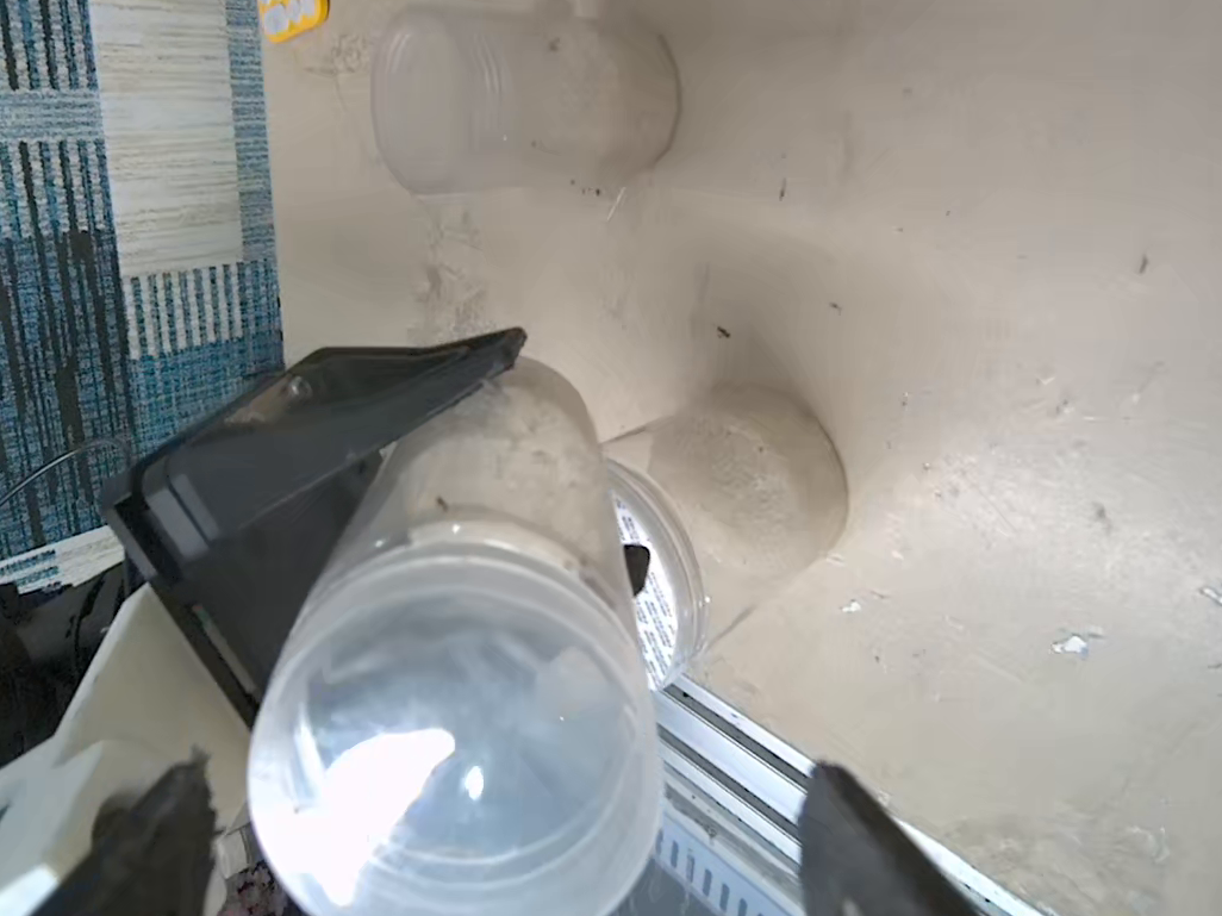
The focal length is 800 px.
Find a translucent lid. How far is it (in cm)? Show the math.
Location: (454, 733)
Opposite edges: (250, 755), (655, 755)
Span in the image = 655 - 250 = 405 px
Actual span ≈ 5.4 cm
Distance = focal length · actual span / span in the image = 800 · 5.4 / 405 = 10.7 cm
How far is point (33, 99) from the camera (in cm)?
61.1
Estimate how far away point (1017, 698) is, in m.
0.303
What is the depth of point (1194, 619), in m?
0.258
